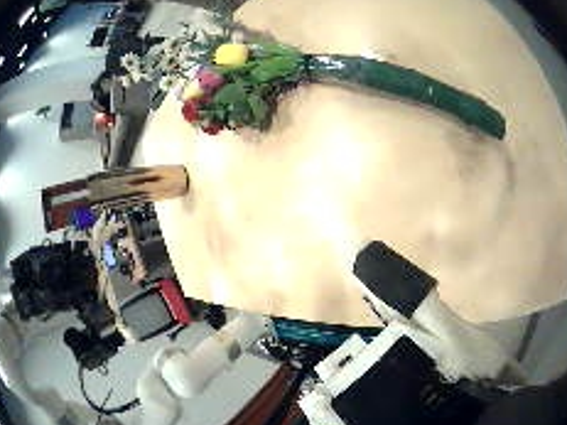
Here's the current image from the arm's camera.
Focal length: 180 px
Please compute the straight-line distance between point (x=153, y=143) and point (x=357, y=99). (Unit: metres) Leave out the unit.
0.808
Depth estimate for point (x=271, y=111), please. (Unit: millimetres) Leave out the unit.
353
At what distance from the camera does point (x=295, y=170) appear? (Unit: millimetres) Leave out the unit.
349
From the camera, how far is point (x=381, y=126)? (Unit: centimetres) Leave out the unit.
25.4
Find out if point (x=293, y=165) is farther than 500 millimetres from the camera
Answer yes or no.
no
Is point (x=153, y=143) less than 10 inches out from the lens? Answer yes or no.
no
